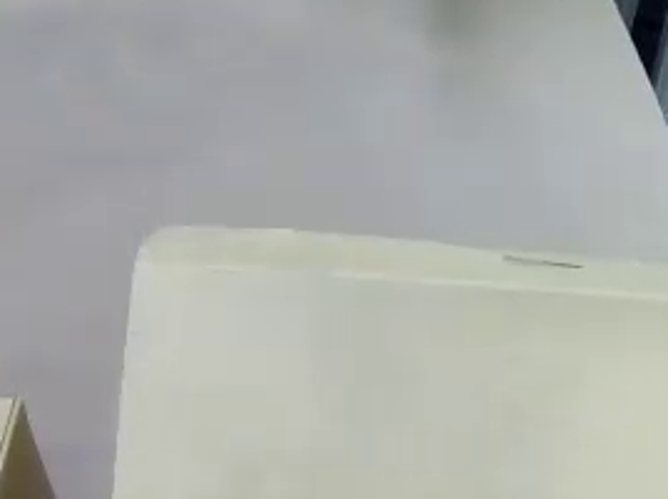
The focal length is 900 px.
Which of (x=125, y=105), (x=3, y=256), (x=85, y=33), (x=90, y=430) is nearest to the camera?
(x=90, y=430)

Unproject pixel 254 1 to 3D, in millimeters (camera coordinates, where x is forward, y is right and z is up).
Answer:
(755, -70, 214)

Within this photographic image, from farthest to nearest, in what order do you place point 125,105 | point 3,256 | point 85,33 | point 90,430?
point 85,33, point 125,105, point 3,256, point 90,430

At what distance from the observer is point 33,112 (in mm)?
631

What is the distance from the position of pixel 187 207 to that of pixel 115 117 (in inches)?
5.09

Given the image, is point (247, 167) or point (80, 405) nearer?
point (80, 405)

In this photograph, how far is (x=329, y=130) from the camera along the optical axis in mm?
578

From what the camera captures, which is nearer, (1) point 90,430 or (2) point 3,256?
(1) point 90,430

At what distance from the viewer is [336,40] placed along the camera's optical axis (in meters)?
0.683

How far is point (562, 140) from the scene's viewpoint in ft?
1.835

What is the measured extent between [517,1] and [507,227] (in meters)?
0.319

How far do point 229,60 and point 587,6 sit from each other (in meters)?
0.301

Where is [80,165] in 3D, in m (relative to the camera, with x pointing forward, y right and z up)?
(0.567, -0.164, 0.056)

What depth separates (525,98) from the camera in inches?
23.78

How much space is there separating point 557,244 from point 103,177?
0.279m

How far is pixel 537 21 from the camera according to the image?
2.299ft

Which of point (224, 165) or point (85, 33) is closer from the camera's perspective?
point (224, 165)

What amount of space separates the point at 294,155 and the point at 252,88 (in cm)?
9.6

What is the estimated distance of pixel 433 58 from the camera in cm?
65.4

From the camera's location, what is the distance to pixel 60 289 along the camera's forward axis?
0.474 metres

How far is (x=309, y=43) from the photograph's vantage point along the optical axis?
684 mm

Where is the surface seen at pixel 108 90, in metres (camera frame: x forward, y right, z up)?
(0.647, -0.167, 0.119)

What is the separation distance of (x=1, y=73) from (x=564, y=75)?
0.437 meters
